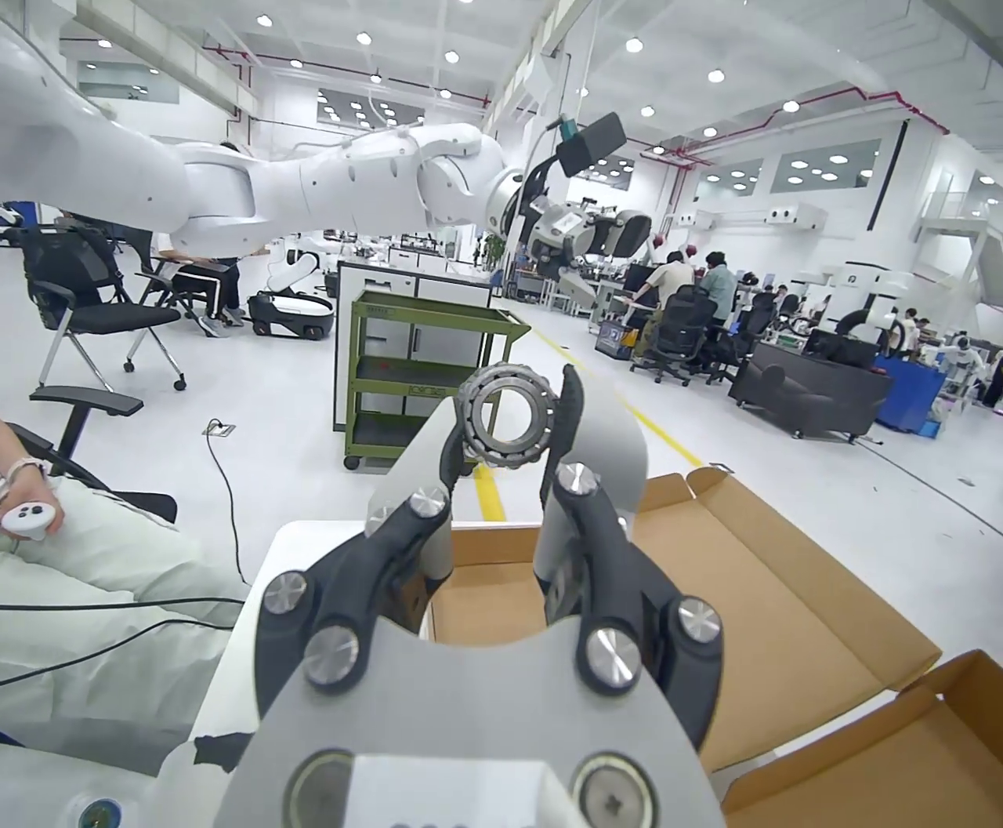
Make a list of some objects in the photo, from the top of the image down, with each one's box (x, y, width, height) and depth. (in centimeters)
1. black office chair: [120, 227, 86, 94], 269.3 cm
2. gray cabinet: [333, 261, 158, 169], 178.8 cm
3. black office chair: [639, 289, 78, 98], 336.6 cm
4. green tool cart: [344, 291, 186, 179], 169.6 cm
5. black office chair: [706, 293, 68, 93], 351.5 cm
6. black office chair: [8, 387, 169, 136], 73.6 cm
7. brown cardboard box: [433, 468, 507, 304], 36.2 cm

